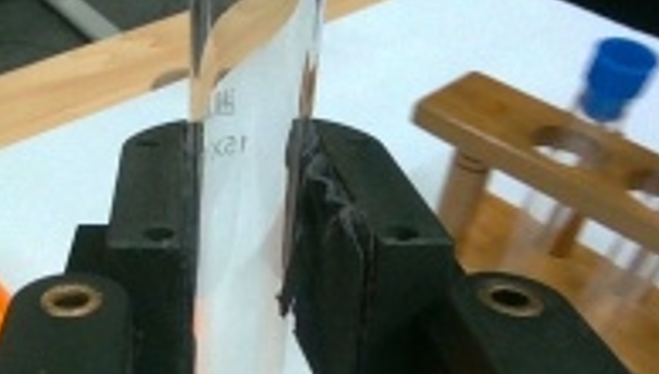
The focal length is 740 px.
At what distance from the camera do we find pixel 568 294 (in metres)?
0.297

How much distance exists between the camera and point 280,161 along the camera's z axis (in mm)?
82

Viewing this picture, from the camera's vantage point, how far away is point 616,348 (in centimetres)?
28.1

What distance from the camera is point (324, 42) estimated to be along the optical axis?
46.1 cm

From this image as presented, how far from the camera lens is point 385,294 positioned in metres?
0.077

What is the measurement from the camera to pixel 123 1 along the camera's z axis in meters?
1.820

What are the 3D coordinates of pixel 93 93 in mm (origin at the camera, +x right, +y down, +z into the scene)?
(-141, -56, 425)

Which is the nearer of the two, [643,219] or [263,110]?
[263,110]

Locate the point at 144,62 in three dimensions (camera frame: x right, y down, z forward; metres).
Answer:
(-0.118, -0.079, 0.457)

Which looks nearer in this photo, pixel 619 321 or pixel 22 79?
pixel 619 321

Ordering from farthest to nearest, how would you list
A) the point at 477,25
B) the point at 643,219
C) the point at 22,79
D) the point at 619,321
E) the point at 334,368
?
1. the point at 477,25
2. the point at 22,79
3. the point at 619,321
4. the point at 643,219
5. the point at 334,368

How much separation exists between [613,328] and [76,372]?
0.784 feet

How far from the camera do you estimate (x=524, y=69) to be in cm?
46.1

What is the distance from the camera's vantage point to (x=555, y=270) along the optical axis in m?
0.307

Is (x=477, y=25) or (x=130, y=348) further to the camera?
(x=477, y=25)

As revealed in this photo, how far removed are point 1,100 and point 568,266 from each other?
1.014ft

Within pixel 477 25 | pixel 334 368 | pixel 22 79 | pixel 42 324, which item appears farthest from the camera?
pixel 477 25

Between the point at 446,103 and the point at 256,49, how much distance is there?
0.189 meters

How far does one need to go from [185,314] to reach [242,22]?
32mm

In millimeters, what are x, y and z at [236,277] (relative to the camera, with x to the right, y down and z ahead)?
(-11, 11, 88)

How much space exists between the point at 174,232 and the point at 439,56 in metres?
0.403

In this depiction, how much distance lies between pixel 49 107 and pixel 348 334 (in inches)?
14.58

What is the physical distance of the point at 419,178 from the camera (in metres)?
0.366
